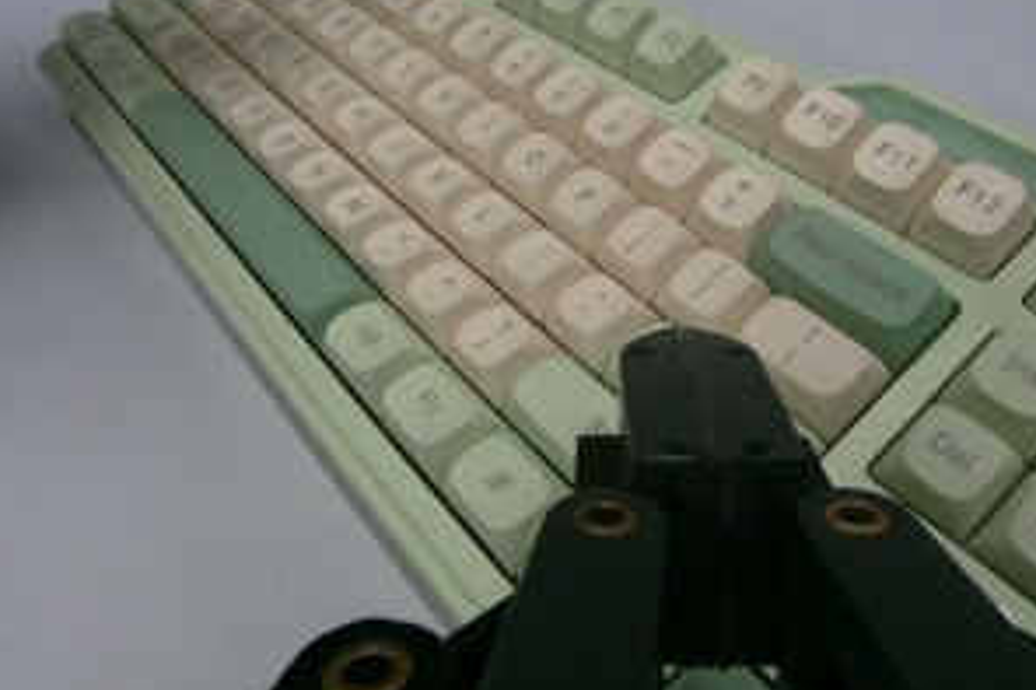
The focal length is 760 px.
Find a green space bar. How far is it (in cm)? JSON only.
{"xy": [313, 281], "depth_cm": 17.1}
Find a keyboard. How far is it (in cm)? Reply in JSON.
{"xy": [474, 173], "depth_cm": 18.7}
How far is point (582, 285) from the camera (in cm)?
15.6
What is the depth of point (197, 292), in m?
0.213
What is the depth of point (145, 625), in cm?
15.9
